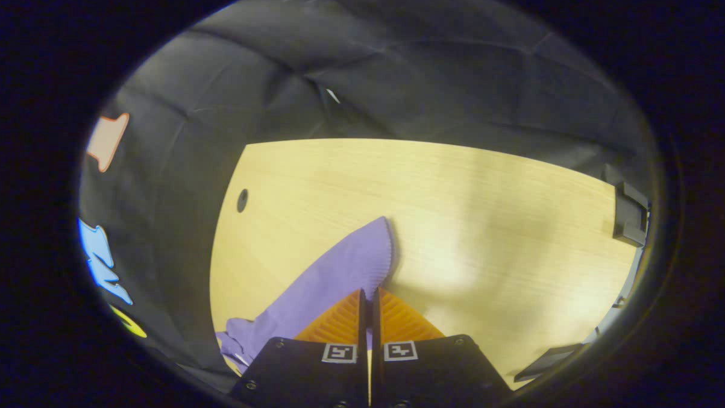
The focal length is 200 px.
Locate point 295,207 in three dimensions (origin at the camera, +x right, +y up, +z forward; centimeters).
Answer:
(-8.9, -0.4, 24.4)

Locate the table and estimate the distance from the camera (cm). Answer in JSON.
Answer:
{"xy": [493, 193], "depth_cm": 13.5}

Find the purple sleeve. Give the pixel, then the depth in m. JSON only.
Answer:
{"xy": [337, 271], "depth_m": 0.174}

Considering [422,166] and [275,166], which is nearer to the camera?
[422,166]

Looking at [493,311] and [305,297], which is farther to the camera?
[305,297]

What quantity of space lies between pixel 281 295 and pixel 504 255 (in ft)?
0.812

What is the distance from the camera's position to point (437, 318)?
12.5 cm

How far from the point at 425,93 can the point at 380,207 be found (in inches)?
13.95

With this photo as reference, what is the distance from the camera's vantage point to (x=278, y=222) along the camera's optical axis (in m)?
0.255

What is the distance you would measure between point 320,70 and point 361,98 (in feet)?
0.450

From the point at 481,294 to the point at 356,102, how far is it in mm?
524

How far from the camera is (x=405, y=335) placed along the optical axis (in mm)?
75

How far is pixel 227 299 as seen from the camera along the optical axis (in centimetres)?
32.3

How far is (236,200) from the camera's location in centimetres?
37.8

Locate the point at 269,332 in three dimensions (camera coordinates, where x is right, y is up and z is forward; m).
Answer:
(-0.138, -0.211, 0.198)

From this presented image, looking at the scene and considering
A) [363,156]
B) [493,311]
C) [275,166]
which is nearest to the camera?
[493,311]

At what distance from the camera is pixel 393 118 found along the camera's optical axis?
45.9 cm

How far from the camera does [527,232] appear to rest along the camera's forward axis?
0.111 metres

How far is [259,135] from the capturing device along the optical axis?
0.461 meters
